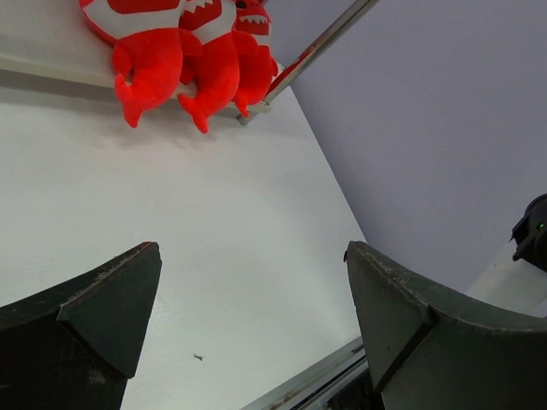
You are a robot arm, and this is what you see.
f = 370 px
Point (314, 54) is at a depth of 24 inches.
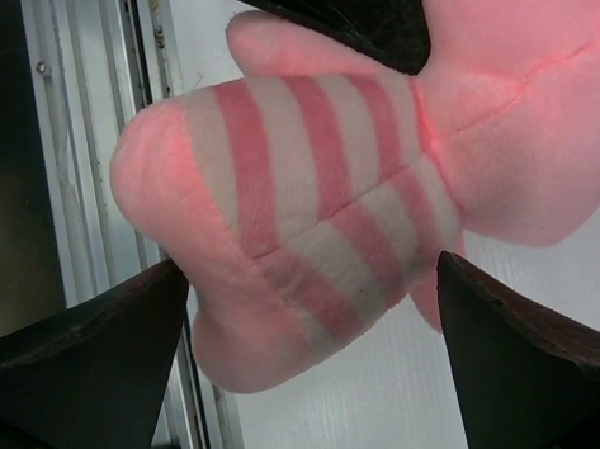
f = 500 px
Point (85, 322) is at a depth of 4 inches.
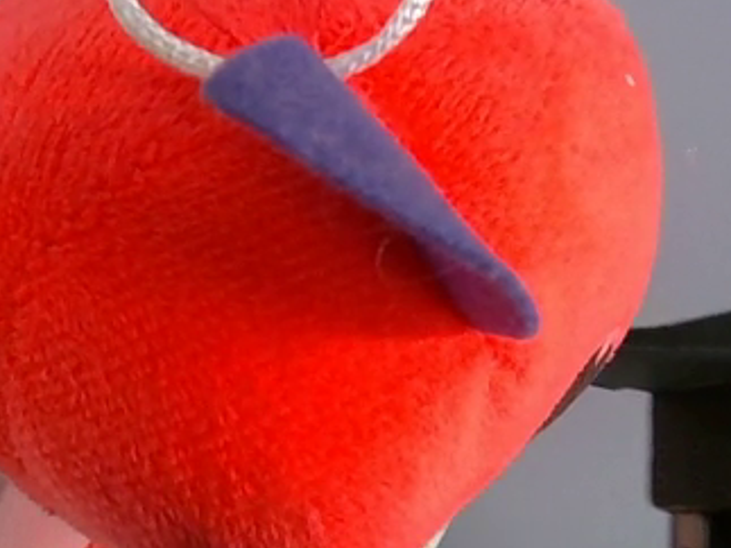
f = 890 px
Point (471, 315) is at a depth of 4 inches.
